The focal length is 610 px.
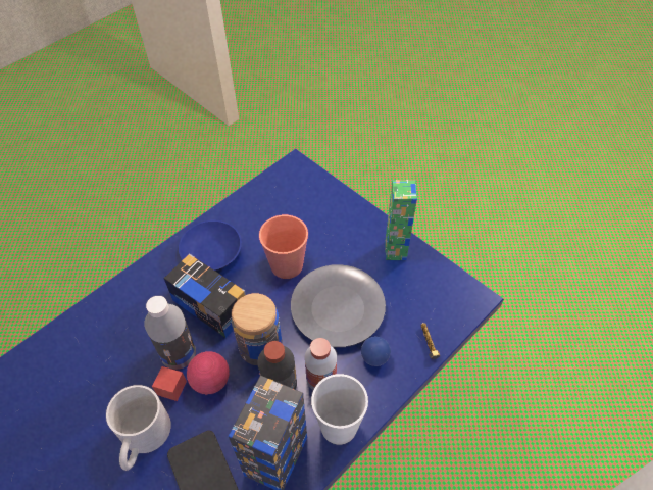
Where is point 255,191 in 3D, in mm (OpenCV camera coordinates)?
(-144, -109, 1245)

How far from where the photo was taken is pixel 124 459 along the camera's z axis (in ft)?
2.850

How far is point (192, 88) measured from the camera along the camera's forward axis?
2.651 m

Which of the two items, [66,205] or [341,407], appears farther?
[66,205]

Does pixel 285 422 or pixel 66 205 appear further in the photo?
pixel 66 205

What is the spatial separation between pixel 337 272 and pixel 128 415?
0.424 m

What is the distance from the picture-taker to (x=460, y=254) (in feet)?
7.257

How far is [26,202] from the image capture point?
2370mm

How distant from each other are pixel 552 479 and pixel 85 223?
5.956ft

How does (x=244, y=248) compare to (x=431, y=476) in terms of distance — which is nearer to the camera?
(x=244, y=248)

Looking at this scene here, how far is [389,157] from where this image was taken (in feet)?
8.201

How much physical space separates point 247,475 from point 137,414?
20.6 cm

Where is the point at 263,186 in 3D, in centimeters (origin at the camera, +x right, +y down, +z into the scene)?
(-12.8, -12.0, 125.3)

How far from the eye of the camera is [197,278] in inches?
40.68

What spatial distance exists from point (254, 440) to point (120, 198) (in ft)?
5.943

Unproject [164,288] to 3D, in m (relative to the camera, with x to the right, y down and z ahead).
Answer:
(-0.293, 0.079, 1.109)

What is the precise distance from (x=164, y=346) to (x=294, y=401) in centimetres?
26.2

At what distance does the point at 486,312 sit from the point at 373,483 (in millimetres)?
884

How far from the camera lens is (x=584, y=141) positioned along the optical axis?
8.359 ft

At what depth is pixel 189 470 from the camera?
91.1cm

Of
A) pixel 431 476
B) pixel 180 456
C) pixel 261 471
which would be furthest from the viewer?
pixel 431 476

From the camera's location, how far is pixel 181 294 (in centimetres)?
103.7

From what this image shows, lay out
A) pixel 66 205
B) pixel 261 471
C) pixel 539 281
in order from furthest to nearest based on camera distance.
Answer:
pixel 66 205 > pixel 539 281 > pixel 261 471
